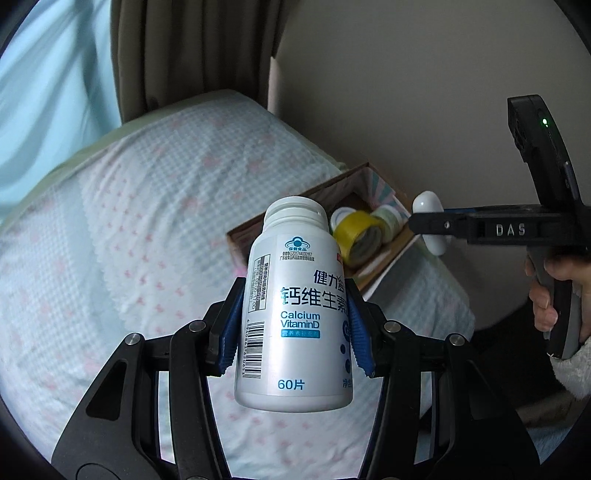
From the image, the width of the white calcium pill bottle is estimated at 4.4 cm.
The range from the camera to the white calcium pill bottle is 8.4 cm.
